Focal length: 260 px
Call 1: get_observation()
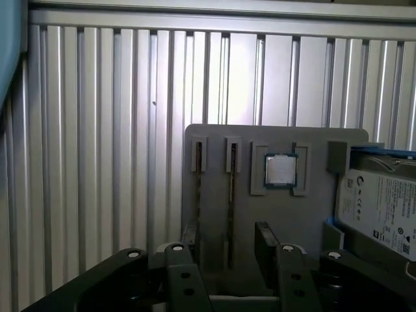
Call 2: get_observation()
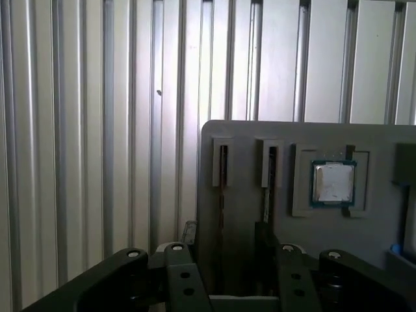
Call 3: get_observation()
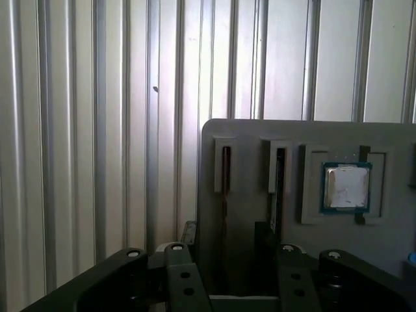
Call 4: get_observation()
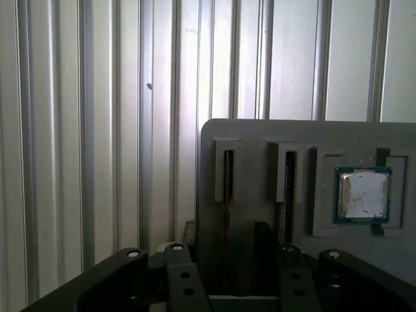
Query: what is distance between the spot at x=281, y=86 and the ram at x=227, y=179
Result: 7.6 centimeters.
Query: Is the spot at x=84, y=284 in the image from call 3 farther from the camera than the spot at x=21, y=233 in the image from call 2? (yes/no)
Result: No.
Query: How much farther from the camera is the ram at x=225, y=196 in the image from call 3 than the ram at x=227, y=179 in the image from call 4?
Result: 4.0 centimeters.
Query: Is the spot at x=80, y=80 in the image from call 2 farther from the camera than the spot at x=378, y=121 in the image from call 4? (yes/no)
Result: Yes.
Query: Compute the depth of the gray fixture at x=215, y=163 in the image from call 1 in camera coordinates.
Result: 28.3 centimeters.
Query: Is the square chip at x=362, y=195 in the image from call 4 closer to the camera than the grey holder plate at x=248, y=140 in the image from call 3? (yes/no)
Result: Yes.
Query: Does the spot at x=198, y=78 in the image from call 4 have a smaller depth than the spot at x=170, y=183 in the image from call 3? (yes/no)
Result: Yes.
